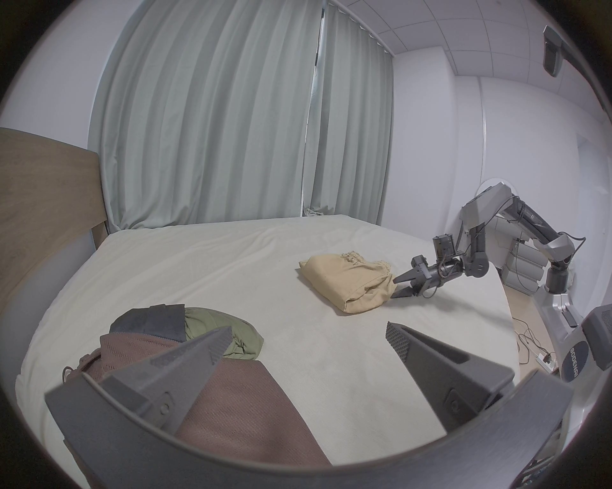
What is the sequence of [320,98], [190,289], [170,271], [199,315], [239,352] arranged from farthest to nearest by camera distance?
1. [320,98]
2. [170,271]
3. [190,289]
4. [199,315]
5. [239,352]

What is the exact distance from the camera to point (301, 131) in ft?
3.859

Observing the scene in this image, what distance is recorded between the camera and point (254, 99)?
2.861ft

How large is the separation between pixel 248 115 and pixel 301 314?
48.27 inches

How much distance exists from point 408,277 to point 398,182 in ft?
6.708

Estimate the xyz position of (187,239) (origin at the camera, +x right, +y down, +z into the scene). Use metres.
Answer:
(-0.549, -0.024, 0.668)

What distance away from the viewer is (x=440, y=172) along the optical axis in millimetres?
1526

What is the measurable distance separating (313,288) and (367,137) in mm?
1891

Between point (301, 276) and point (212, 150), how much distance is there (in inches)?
39.23

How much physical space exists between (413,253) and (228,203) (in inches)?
47.19

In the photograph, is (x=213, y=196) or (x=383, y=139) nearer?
(x=213, y=196)

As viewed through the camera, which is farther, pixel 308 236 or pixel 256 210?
pixel 256 210

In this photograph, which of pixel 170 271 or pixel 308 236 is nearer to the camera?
pixel 170 271

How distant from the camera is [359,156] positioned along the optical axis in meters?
1.663

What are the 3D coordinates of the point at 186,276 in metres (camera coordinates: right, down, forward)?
(-0.333, 0.090, 0.394)

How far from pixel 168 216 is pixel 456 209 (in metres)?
2.900

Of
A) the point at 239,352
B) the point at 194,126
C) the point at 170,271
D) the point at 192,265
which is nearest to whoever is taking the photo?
the point at 239,352

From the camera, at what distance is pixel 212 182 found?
0.953 m

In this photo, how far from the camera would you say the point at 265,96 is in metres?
0.907

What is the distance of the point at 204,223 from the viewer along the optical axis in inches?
39.17

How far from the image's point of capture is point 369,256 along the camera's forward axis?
2.228ft

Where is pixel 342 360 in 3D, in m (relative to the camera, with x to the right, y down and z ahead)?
(0.061, 0.195, 0.238)

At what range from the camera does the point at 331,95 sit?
114.8 cm
